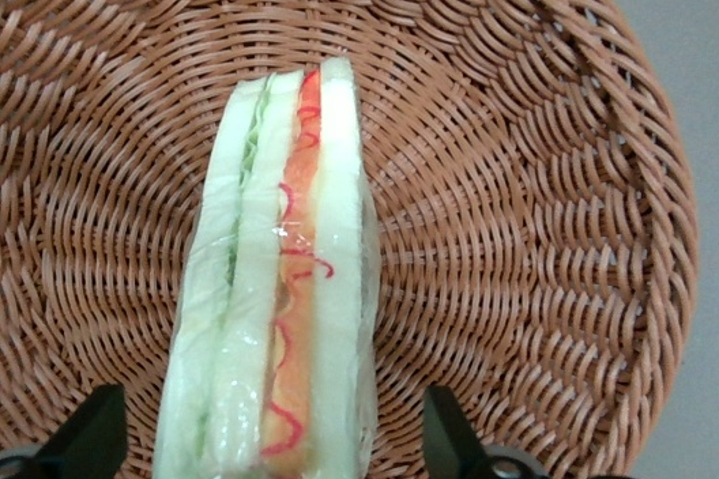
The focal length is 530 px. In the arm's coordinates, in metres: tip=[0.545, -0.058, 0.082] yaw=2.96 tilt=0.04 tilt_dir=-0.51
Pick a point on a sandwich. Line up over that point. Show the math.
Sandwich: pixel (282, 329)
Where the gripper would land: (279, 396)
Gap right in the image ≈ 0.004 m
Gap up in the image ≈ 0.031 m
Image right, in the arm's axes = (cos(yaw), sin(yaw)) = (cos(2.96), sin(2.96)) = (-0.984, 0.181)
Image up, in the arm's axes = (-sin(yaw), cos(yaw)) = (-0.181, -0.984)
Move = gap right × image right + gap up × image up = 0.004 × (-0.984, 0.181) + 0.031 × (-0.181, -0.984) = (-0.010, -0.030) m
Goal = tip + move = (0.545, -0.058) + (-0.010, -0.030) = (0.535, -0.088) m
Distance to move = √((-0.010)² + (-0.030)²) = 0.032 m
Lined up before moving (within 0.02 m)? 0.032 ≥ 0.02, so no
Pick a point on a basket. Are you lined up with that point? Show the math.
Basket: pixel (533, 192)
Where the gripper would land: (279, 396)
Gap right in the image ≈ 0.100 m
Gap up in the image ≈ 0.056 m
Image right, in the arm's axes = (cos(yaw), sin(yaw)) = (cos(2.96), sin(2.96)) = (-0.984, 0.181)
Image up, in the arm's axes = (-sin(yaw), cos(yaw)) = (-0.181, -0.984)
Move = gap right × image right + gap up × image up = 0.100 × (-0.984, 0.181) + 0.056 × (-0.181, -0.984) = (-0.109, -0.037) m
Goal = tip + move = (0.545, -0.058) + (-0.109, -0.037) = (0.436, -0.095) m
Distance to move = √((-0.109)² + (-0.037)²) = 0.115 m
Lined up (within 0.02 m)? 0.115 ≥ 0.02, so no
